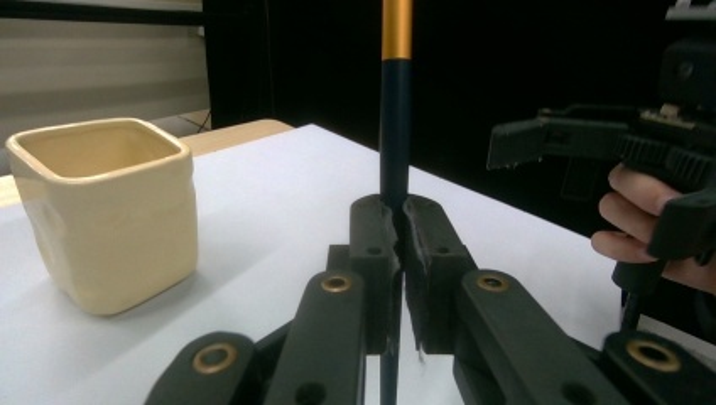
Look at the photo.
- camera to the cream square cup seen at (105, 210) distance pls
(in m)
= 0.208
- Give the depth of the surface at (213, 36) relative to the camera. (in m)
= 1.225
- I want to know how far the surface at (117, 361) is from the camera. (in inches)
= 8.9
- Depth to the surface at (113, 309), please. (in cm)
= 24.5
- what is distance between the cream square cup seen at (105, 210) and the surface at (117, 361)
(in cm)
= 9.7
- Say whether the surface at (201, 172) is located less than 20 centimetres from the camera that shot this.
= no
